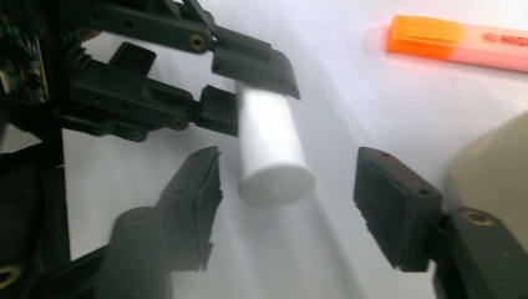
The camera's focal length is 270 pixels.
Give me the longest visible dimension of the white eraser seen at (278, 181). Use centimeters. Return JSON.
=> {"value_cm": 4.7}
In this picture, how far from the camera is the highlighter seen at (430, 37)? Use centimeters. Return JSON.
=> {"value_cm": 17.1}
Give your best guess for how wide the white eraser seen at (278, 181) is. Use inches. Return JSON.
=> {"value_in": 0.9}
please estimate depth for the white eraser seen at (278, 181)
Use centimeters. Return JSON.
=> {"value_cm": 9.8}
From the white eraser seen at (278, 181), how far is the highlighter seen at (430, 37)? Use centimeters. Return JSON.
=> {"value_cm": 14.9}
